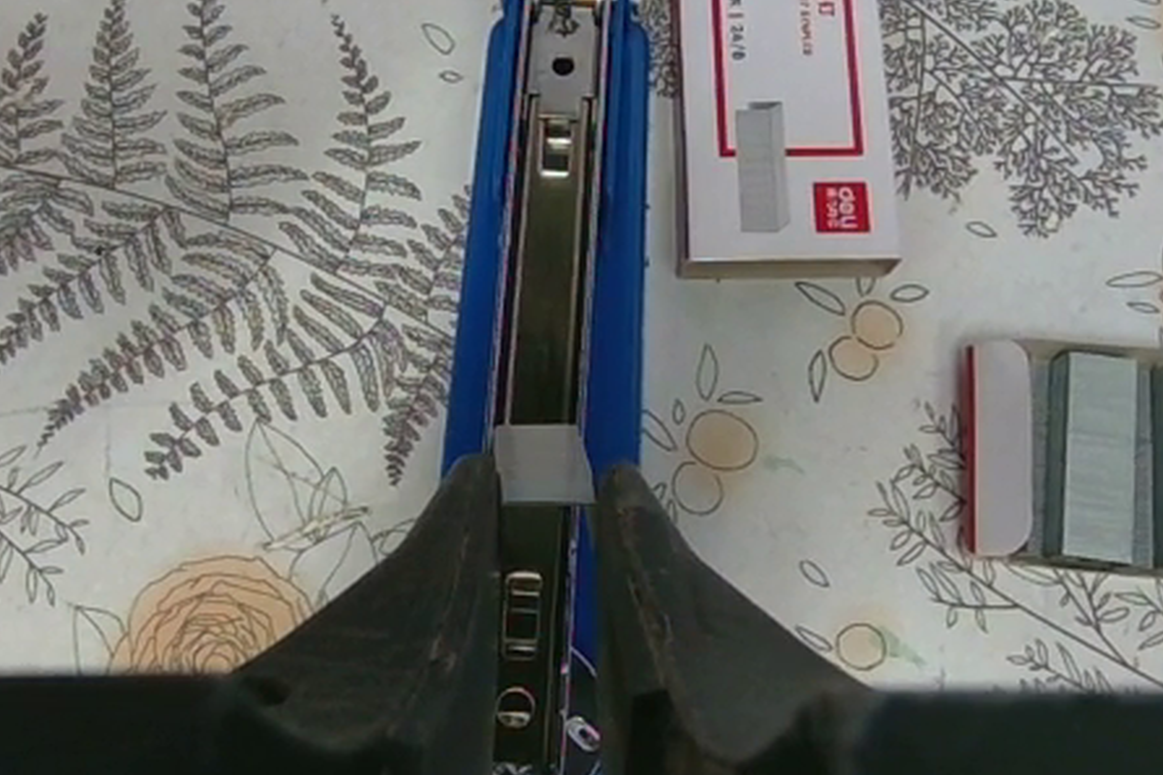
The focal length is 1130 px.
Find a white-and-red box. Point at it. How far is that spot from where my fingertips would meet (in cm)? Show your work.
Where the fingertips would meet: pixel (549, 491), depth ≈ 14.9 cm
White-and-red box: pixel (778, 24), depth ≈ 21.5 cm
Ahead = object depth - fingertip depth = 21.5 - 14.9 = 6.6 cm
Right of the fingertips ≈ 4.3 cm
Down from the fingertips ≈ -8.1 cm
Straight-line distance = sqrt(ahead^2 + right^2 + down^2) = sqrt(6.6^2 + 4.3^2 + (-8.1)^2) = 11.3 cm
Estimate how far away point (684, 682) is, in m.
0.08
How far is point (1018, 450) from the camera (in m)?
0.19
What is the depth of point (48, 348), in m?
0.21
